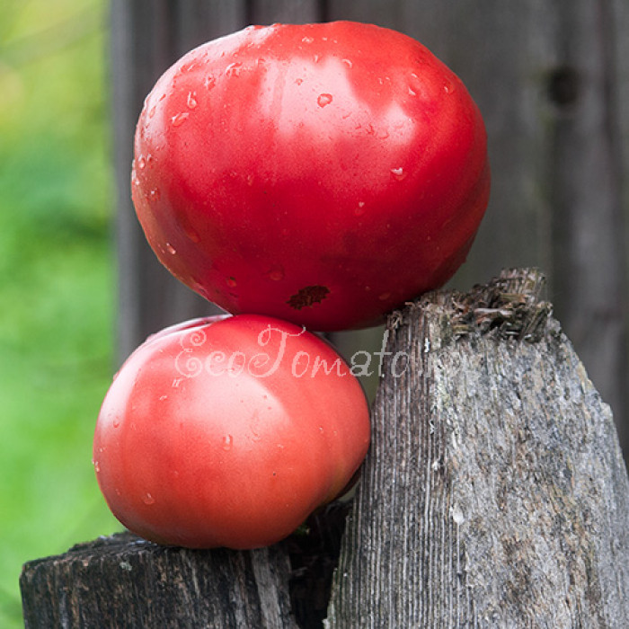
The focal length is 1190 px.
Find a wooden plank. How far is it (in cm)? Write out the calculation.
Position in the image: (157, 588)
Edge pixels: (22, 588), (287, 588)
Size in pixels = 287 − 22 = 265 px
Real size ≈ 8.0 cm
Distance from the camera = focal length × real size ÷ size in pixels = 1190 × 8.0 ÷ 265 = 35.9 cm
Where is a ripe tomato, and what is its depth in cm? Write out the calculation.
Position in the image: (310, 172)
Edge pixels: (135, 167), (488, 175)
Size in pixels = √((488 − 135)² + (175 − 167)²) = 353 px
Real size ≈ 10.4 cm
Distance from the camera = focal length × real size ÷ size in pixels = 1190 × 10.4 ÷ 353 = 35.1 cm
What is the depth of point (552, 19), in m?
0.46
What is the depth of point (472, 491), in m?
0.34
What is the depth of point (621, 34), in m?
0.46
